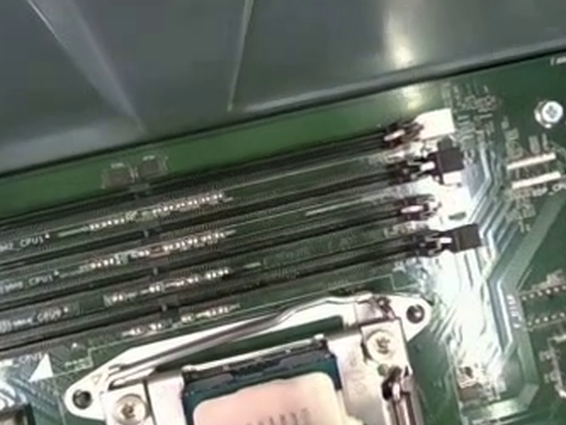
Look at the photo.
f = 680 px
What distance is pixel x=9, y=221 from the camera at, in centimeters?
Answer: 17.7 cm
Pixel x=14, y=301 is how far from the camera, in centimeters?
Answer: 17.6 cm
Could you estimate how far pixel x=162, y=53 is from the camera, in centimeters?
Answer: 11.0 cm
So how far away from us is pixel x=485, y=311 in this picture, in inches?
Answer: 7.6 in
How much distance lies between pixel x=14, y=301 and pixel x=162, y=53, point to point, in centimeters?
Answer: 9.7 cm
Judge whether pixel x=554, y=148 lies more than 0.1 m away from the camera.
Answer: yes
